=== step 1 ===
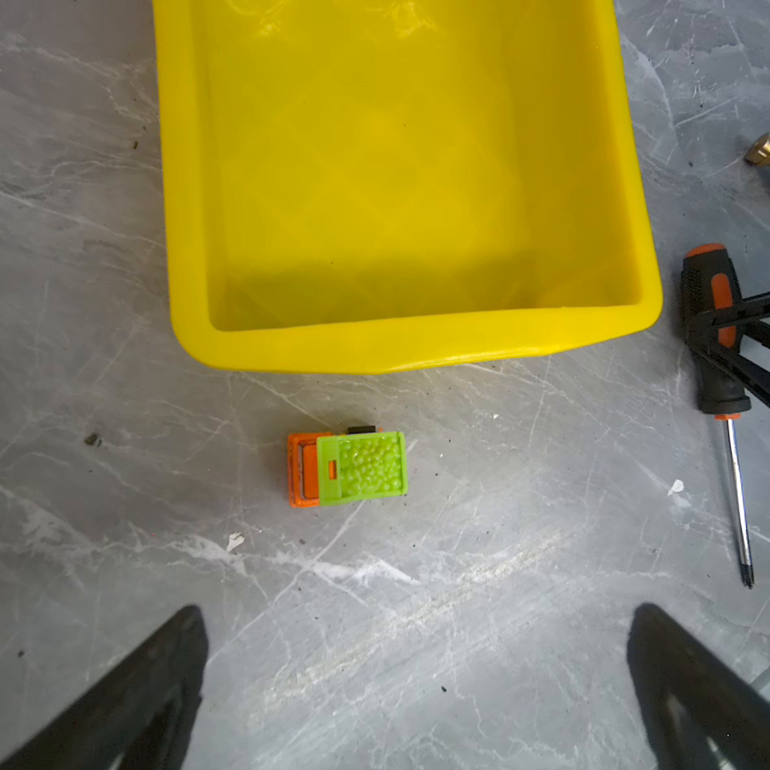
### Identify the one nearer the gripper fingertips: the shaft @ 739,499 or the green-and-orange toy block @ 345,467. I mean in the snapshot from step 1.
the green-and-orange toy block

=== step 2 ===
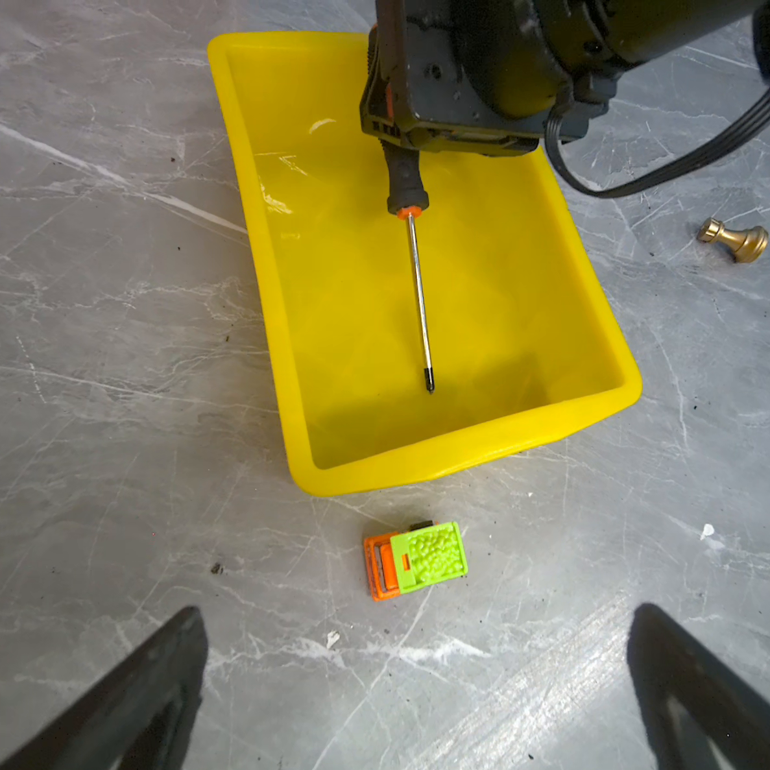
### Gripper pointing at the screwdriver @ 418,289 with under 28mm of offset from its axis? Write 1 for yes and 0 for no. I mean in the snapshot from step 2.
1

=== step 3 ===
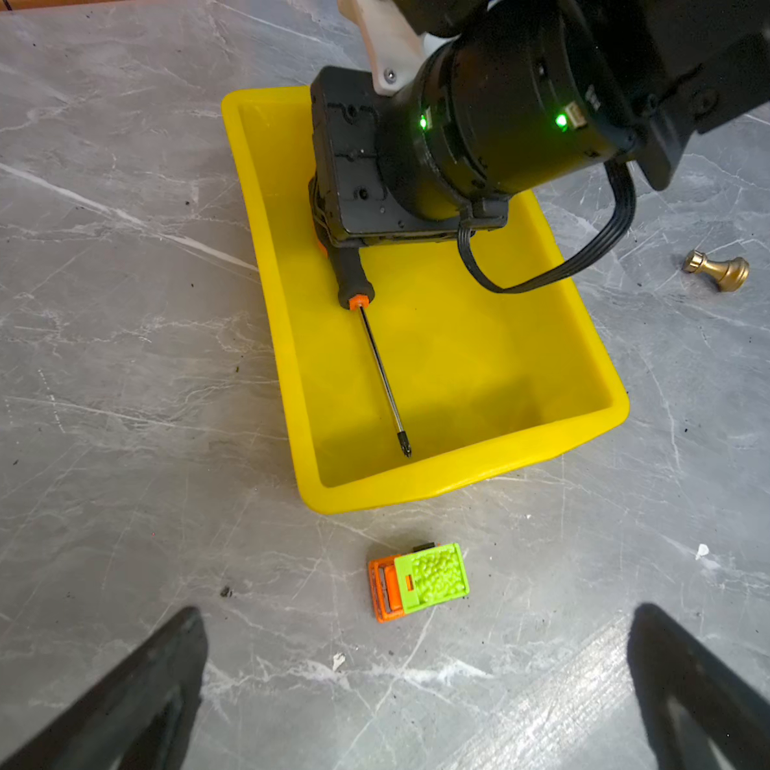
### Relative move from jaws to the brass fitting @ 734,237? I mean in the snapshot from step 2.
266mm right, 25mm up, 315mm forward

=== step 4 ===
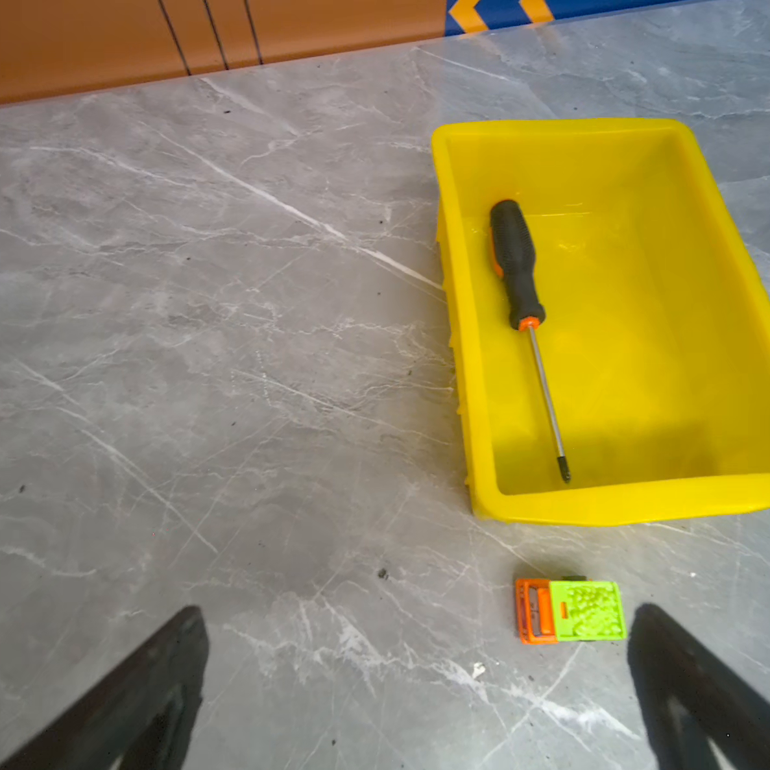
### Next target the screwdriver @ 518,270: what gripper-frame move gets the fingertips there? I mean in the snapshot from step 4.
69mm right, 16mm up, 244mm forward

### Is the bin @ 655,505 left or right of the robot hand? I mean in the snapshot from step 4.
right

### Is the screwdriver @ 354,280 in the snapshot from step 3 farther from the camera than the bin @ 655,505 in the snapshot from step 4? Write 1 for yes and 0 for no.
1

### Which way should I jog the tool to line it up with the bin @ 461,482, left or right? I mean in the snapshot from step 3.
right

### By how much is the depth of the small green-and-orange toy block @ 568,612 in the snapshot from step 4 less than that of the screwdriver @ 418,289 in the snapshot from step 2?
51mm

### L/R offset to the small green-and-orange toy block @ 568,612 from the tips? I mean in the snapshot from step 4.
74mm right

